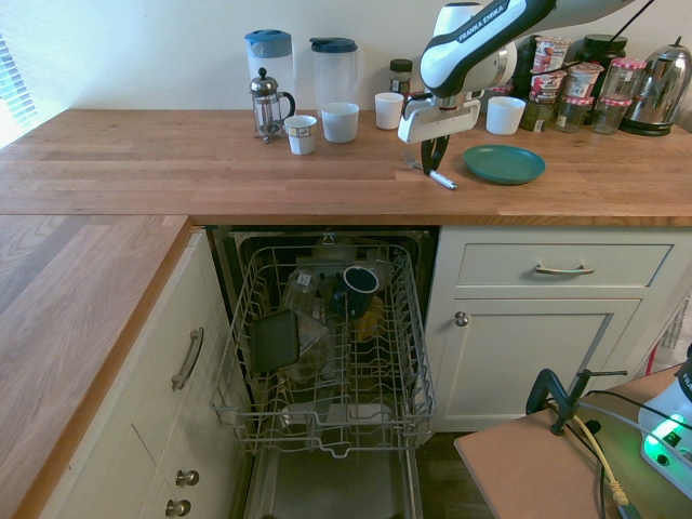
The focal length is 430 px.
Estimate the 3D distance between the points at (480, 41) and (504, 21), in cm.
4.4
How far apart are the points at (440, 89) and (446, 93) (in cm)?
1.2
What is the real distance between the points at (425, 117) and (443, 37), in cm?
19.6
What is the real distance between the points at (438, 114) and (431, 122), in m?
0.022
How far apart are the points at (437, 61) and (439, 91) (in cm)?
4.8
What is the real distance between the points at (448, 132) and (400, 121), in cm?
12.2
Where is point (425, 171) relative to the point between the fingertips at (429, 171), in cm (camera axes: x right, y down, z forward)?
-1.4, 0.4, -2.1
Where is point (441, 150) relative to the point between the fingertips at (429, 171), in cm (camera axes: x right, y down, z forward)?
2.0, -3.9, -3.6
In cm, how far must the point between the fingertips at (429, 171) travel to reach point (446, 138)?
8.5
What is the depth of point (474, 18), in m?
0.637
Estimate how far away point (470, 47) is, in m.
0.652
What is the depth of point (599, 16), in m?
0.574
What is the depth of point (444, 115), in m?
0.899
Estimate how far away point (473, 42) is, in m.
0.647
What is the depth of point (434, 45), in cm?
70.4
